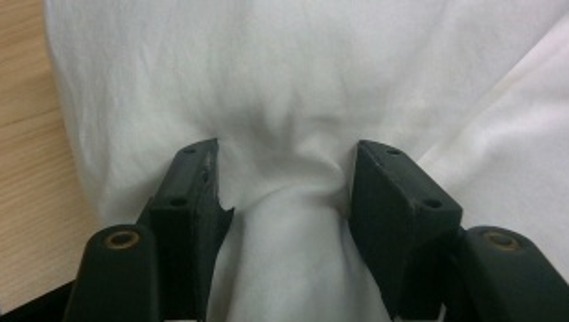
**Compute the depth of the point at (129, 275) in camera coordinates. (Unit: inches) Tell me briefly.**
From the lens, the point at (129, 275) is about 2.4in away.

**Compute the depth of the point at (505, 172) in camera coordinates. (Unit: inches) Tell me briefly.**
From the lens, the point at (505, 172) is about 6.0in away.

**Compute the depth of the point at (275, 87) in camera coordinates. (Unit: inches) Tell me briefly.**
From the lens, the point at (275, 87) is about 4.0in away.

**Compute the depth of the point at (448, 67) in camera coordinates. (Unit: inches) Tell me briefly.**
From the lens, the point at (448, 67) is about 5.0in away.

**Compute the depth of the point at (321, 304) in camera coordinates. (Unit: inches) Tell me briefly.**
From the lens, the point at (321, 304) is about 3.8in away.

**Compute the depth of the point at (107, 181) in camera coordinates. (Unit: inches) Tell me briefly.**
From the lens, the point at (107, 181) is about 4.0in away.

